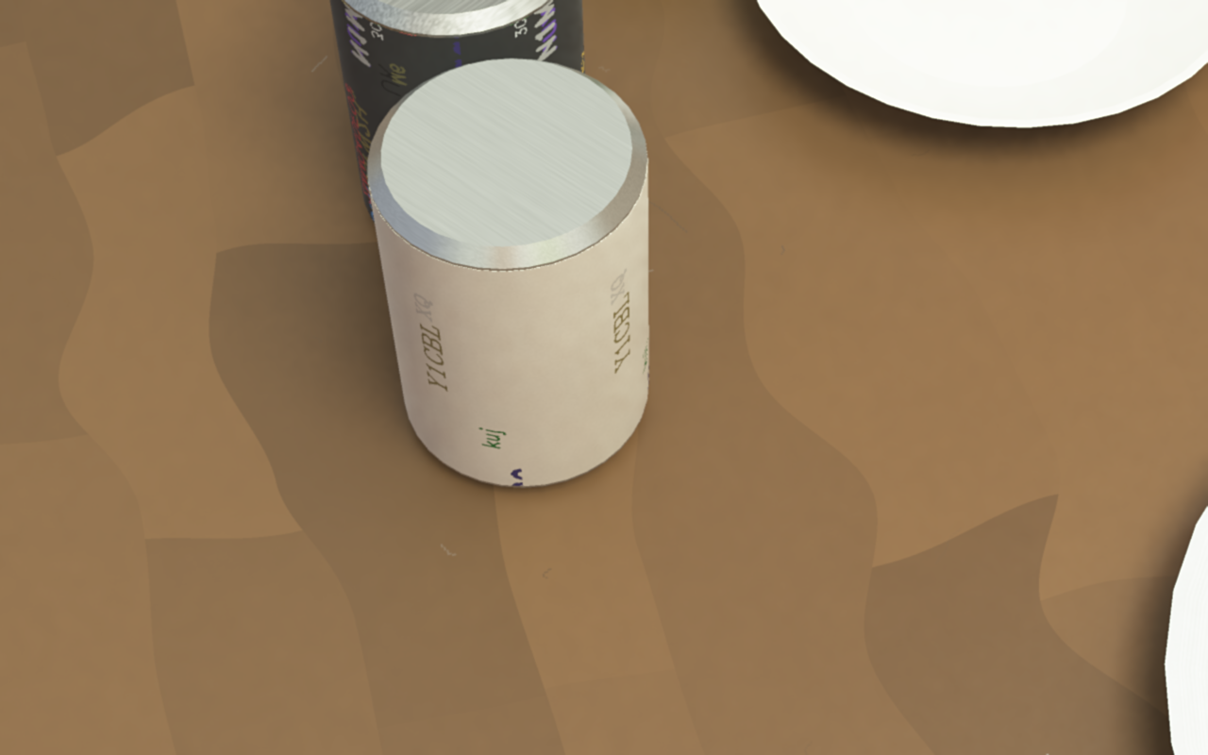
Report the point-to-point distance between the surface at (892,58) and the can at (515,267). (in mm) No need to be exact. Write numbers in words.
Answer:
two hundred thirty-one millimetres
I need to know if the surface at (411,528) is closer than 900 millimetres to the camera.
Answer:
yep
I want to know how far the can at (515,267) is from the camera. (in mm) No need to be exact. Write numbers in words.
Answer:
five hundred thirty-three millimetres
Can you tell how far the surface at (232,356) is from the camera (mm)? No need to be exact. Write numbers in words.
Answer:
six hundred fifty-one millimetres
